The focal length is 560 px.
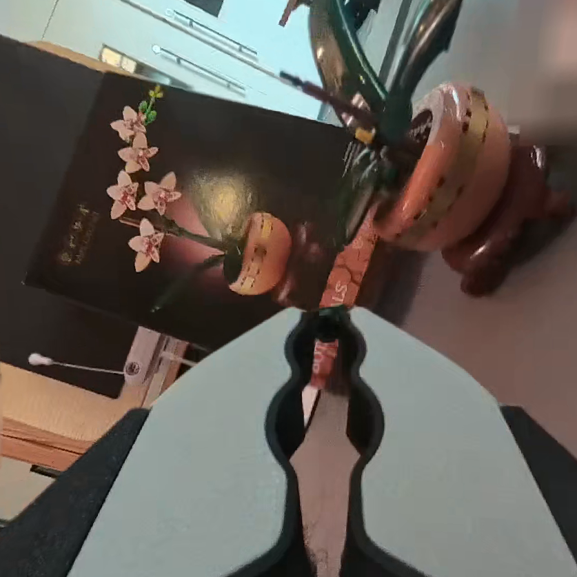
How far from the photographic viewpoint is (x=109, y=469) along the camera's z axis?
0.272ft

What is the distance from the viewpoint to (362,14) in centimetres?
306.7

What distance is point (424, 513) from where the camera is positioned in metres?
0.071

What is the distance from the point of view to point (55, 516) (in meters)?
0.075

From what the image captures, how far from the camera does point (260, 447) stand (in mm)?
85

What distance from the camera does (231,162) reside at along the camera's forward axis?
1.453 feet

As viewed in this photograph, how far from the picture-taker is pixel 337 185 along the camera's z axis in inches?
16.48

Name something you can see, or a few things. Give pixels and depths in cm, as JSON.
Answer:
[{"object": "pot", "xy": [441, 173], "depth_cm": 24.8}, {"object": "box", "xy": [191, 202], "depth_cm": 44.3}]
